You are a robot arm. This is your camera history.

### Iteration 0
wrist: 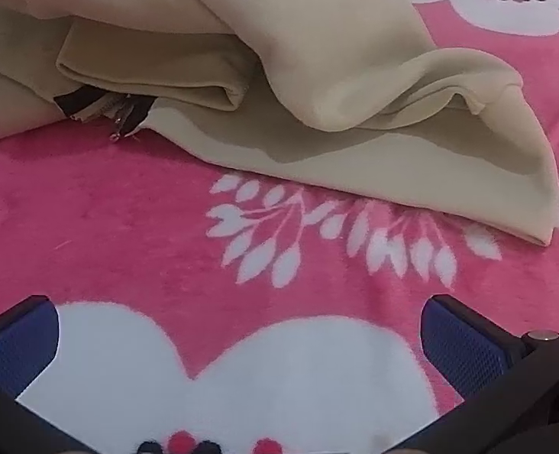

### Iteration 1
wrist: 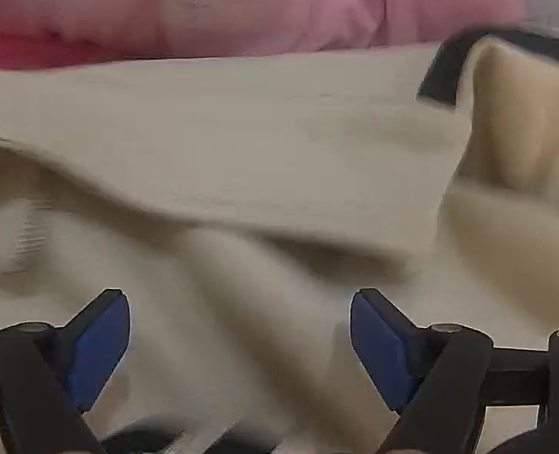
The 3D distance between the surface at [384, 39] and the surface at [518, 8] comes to 0.07 m.
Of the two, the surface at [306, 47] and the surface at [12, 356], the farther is the surface at [306, 47].
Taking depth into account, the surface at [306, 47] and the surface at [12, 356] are 0.22 m apart.
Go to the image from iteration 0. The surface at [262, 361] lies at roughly 0.22 m from the camera.
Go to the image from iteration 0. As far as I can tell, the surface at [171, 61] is 0.30 m from the camera.
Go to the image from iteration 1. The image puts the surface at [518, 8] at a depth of 0.22 m.
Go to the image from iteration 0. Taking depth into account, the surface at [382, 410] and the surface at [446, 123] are 0.16 m apart.
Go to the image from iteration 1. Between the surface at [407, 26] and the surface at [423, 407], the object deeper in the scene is the surface at [407, 26].
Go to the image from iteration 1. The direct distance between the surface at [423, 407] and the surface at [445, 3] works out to 0.21 m.
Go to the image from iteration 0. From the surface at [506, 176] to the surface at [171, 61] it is 0.19 m.
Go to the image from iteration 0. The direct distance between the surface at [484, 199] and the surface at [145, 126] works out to 0.17 m.
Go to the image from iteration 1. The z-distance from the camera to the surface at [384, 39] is 0.26 m.
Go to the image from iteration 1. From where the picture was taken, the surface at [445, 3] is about 0.23 m away.
